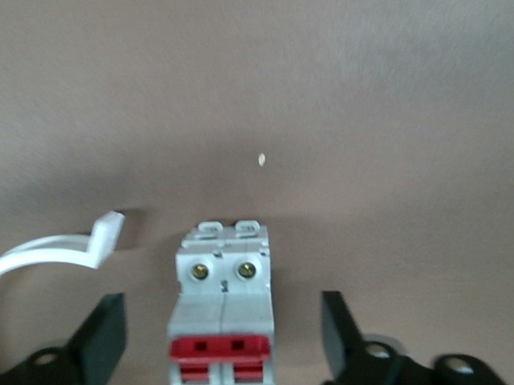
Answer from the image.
Question: How far is the fingertip position from the breaker? Roughly is fine.
Answer: 1 in

